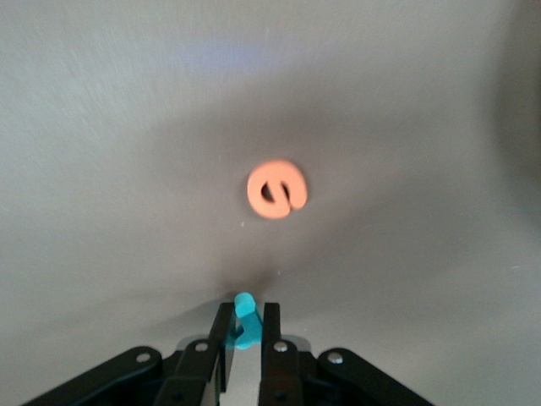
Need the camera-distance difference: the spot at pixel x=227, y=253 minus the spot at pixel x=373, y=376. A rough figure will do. roughly 0.06 meters
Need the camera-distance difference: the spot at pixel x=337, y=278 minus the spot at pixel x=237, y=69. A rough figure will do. roughly 0.03 meters
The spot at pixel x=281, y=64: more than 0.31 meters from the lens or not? no
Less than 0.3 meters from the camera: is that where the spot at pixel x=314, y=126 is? yes
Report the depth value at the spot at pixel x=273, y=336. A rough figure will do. roughly 0.13 meters
